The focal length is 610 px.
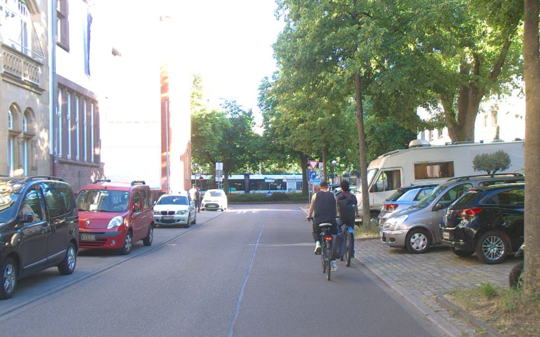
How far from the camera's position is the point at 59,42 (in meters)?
22.6

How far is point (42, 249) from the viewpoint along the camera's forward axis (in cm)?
1043

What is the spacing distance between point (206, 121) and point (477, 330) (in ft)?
164

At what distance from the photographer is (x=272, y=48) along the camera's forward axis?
1936 cm

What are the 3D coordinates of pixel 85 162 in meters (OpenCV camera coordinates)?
(-7.37, -0.21, 24.76)

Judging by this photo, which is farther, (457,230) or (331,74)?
(331,74)

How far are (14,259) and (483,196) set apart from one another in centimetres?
857

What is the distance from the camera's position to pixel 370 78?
20.4 metres

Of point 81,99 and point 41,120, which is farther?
point 81,99

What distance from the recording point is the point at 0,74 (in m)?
17.3

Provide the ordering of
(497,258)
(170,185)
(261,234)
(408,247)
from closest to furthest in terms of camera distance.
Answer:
(497,258) < (408,247) < (261,234) < (170,185)

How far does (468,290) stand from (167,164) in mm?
36971

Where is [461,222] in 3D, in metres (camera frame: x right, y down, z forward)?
(3.79, 1.02, 11.92)

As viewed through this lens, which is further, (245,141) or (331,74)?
(245,141)

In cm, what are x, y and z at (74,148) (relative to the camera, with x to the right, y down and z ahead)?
(-745, -73, 2368)

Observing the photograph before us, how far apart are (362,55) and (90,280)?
31.2 feet

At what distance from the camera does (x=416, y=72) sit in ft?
64.0

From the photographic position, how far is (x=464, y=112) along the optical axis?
3002 centimetres

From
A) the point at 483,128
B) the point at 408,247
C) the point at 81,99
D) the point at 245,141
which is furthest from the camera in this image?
the point at 245,141

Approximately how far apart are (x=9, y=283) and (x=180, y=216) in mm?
17163

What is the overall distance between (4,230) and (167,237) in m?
12.9

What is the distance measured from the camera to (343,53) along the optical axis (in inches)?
804

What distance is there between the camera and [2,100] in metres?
17.4
